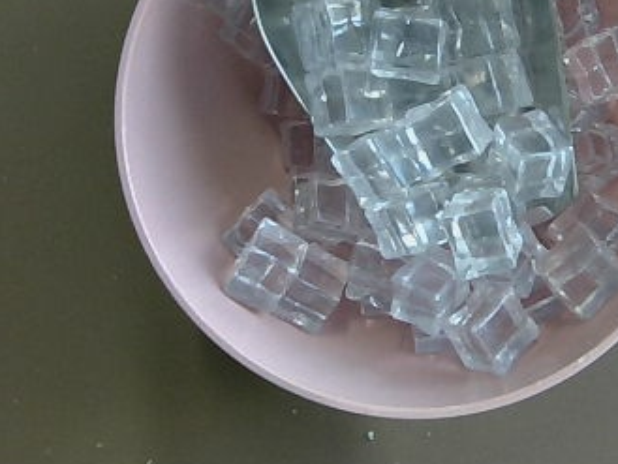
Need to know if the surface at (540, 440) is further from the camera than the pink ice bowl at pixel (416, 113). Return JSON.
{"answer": true}
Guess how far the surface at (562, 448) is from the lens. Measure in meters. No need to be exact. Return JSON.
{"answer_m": 0.38}
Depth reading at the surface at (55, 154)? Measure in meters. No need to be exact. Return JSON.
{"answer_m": 0.40}
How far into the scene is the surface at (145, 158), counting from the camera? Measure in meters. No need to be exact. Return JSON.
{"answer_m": 0.31}
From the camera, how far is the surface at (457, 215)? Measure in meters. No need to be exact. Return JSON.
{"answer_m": 0.29}
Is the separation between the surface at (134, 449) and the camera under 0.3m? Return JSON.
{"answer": false}
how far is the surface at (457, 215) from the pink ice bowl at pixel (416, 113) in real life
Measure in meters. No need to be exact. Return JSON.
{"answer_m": 0.04}
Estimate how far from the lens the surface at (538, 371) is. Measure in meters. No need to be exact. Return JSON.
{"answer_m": 0.29}
